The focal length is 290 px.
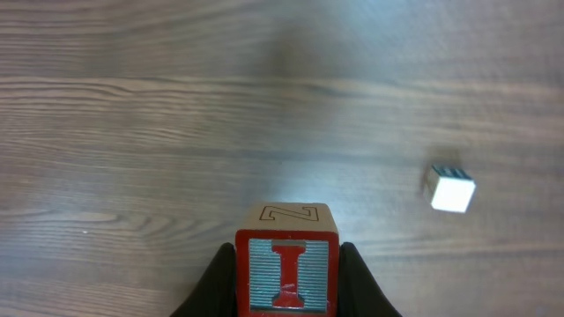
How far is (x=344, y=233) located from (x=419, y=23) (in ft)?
0.715

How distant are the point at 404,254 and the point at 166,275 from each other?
30.0cm

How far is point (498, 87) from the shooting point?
0.244 m

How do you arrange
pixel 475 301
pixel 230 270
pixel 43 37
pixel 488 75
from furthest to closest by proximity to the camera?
pixel 475 301, pixel 43 37, pixel 488 75, pixel 230 270

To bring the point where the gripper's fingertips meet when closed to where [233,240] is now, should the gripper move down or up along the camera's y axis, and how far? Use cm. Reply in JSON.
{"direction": "down", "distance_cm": 6.4}

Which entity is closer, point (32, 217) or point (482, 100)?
point (482, 100)

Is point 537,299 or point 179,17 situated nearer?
point 179,17

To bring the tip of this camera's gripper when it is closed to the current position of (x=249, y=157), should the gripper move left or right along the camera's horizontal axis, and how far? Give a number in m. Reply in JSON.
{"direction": "left", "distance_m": 0.033}

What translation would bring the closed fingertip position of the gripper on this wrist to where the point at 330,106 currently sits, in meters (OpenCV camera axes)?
(0.044, -0.083, 0.171)

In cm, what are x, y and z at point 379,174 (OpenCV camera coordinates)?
(9.7, 1.5, 28.8)

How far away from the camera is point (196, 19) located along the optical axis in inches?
9.84

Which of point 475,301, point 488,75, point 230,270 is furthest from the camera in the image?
point 475,301

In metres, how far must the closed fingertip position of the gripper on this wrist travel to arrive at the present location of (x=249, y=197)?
0.223

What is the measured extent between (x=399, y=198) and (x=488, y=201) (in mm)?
87

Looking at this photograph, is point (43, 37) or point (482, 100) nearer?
point (482, 100)

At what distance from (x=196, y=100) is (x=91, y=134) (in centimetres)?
12.9

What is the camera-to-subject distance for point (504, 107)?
0.819ft

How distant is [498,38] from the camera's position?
0.230 m

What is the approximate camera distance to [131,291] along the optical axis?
1.305 ft

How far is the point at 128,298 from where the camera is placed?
1.328ft

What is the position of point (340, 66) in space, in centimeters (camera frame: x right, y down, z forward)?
(5.0, -8.2, 25.2)

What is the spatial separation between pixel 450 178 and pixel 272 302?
0.759 feet

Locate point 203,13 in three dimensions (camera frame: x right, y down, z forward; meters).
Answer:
(-0.070, -0.127, 0.247)

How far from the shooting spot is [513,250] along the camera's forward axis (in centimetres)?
30.5

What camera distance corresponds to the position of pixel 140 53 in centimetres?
26.7

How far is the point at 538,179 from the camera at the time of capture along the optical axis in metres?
0.271

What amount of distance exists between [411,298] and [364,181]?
174 mm
